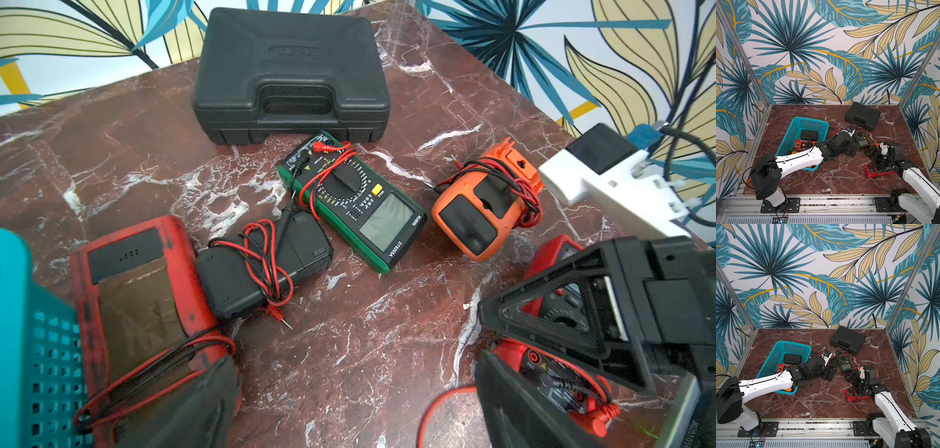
Prompt: Would you say point (402, 70) or the black meter located at (230, 282) is farther from the camera?
Response: Point (402, 70).

Prompt: How much distance separates the camera from the worn red meter located at (135, 291)?
Response: Roughly 21.1 centimetres.

Prompt: Estimate how far from the lens the black hard case located at (290, 70) is.
Response: Roughly 30.9 centimetres.

Prompt: The green multimeter located at (356, 206) — depth?
Response: Roughly 27.9 centimetres.

Prompt: I'd like the distance from the camera to point (366, 99).
Response: Roughly 30.4 centimetres.

